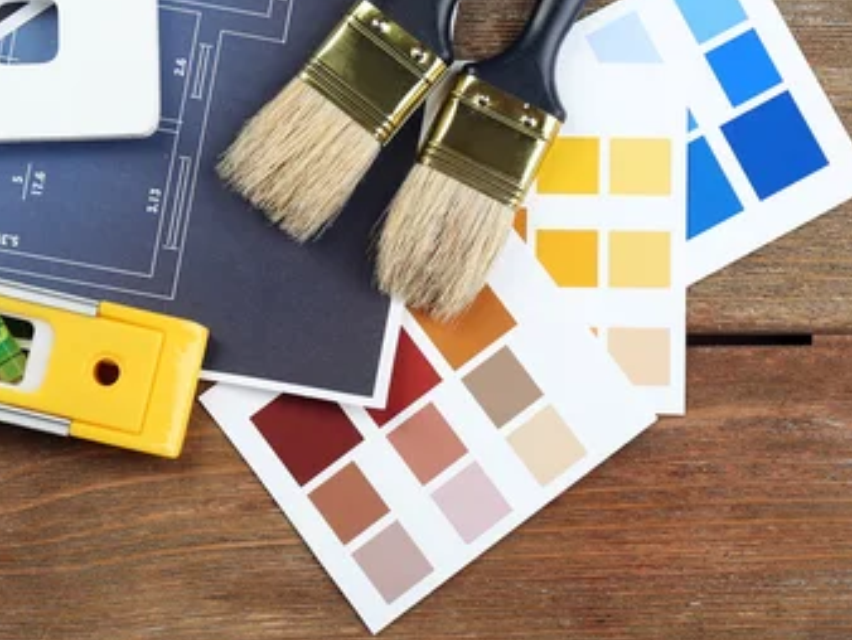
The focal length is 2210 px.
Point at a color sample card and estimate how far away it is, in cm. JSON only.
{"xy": [442, 442], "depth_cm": 73.5}
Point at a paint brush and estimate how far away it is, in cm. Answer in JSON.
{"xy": [523, 76], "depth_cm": 71.5}
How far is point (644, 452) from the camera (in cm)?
74.2
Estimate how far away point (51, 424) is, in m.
0.717
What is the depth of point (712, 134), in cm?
73.9
